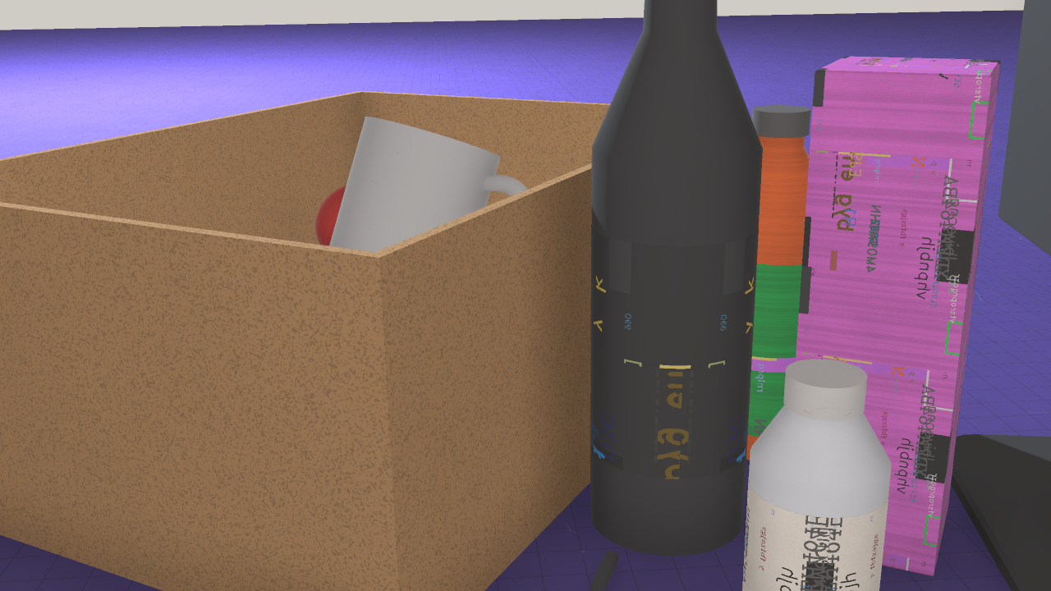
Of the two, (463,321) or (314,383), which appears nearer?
(314,383)

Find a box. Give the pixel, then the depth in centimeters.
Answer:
[899, 262], 44.5 centimeters

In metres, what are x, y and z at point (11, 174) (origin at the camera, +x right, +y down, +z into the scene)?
(-0.275, -0.065, 0.568)

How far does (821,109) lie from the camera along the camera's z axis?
1.449 feet

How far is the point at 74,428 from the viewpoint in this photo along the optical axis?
1.555 ft

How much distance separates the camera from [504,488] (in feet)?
1.567

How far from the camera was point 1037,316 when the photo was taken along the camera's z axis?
816 millimetres

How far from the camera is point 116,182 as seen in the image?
630 millimetres

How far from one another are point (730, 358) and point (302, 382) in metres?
0.191

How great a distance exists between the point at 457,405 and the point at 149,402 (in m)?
0.131

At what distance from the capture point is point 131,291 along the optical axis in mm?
431

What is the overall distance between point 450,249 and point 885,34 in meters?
3.562

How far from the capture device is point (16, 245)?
1.501 ft

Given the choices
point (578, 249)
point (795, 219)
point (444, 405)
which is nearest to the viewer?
point (444, 405)

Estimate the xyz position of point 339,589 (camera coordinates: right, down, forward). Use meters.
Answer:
(-0.074, 0.117, 0.423)

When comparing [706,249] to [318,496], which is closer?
[318,496]

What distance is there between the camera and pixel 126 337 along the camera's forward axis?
0.440m

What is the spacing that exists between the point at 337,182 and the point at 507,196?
0.134 metres
